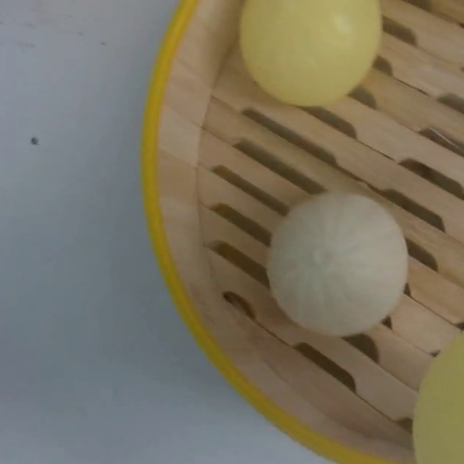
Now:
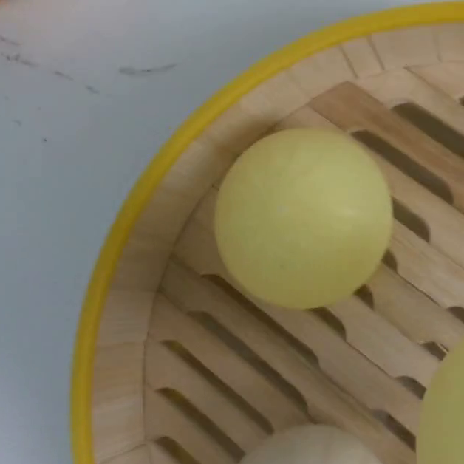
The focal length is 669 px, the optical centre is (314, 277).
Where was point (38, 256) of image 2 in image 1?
[104, 138]
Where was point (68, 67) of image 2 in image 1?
out of view
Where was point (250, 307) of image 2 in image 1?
[276, 125]
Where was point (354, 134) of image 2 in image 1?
out of view
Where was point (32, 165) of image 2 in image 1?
[94, 65]
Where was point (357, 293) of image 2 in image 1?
[362, 99]
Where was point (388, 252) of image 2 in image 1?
[379, 60]
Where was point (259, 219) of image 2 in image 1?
[275, 28]
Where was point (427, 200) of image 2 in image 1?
[413, 12]
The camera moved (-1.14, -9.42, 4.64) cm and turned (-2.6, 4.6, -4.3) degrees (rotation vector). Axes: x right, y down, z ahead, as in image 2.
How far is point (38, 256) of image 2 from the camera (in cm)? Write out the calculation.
Same point in image 1: (104, 138)
Lens distortion: small
With the camera's turn undone = (104, 138) rotated by (2.6, -4.6, 4.3) degrees = (53, 83)
Disparity in y = 83 - 256 = -173 px
Pixels from centre = 83 - 277 = -194 px
Depth = (focal length · move down - pixels from centre · move ahead) / disparity = (669 · (-9.42) - (-194) · 4.64) / (-173) = (-6301.98 - (-900.16)) / (-173) = -5401.82 / (-173) = 31.2 cm
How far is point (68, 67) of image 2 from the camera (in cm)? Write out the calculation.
Same point in image 1: out of view, so can't triangulate
Estimated depth ≈ 31.4 cm
